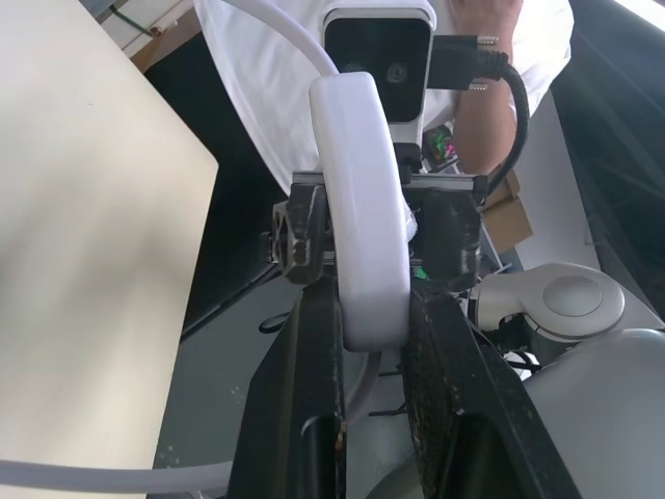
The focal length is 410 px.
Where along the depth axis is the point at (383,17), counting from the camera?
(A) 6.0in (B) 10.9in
A
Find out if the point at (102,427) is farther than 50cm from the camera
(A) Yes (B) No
B
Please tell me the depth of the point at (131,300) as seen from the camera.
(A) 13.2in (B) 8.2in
A
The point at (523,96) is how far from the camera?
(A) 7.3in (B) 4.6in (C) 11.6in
A
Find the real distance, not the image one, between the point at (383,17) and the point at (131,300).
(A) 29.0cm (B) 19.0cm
A
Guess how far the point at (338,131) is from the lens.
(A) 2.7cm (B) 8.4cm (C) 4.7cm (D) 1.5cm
B
